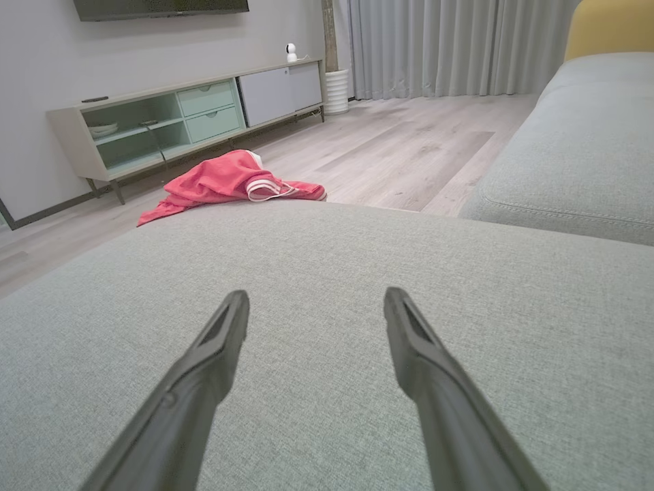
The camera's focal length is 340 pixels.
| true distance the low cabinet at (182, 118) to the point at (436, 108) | 2.07 meters |
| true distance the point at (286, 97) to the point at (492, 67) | 1.95 meters |
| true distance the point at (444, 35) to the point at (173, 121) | 2.70 meters |
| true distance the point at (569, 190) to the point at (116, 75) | 2.35 meters |
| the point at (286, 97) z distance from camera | 2.64 meters |
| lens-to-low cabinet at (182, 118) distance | 1.97 meters |
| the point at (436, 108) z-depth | 2.97 meters |
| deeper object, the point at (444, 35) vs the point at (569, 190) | the point at (444, 35) |
